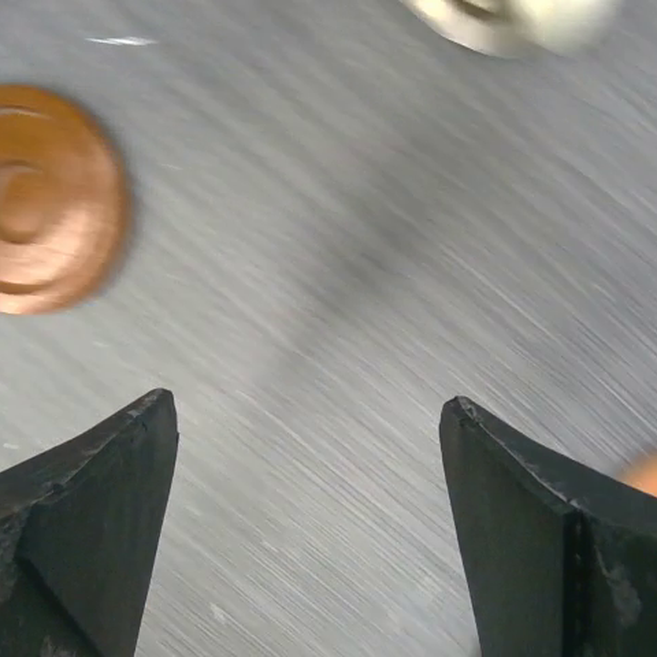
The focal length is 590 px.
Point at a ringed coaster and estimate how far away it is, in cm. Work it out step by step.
Pixel: (21, 190)
Edge pixels: (22, 86), (22, 312)
Apparent span = 312 - 86 = 226 px
Actual span ~ 10.8 cm
Distance from the camera = focal length * actual span / apparent span = 590 * 10.8 / 226 = 28.2 cm
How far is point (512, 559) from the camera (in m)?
0.097
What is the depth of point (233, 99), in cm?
27.8
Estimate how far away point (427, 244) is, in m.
0.281
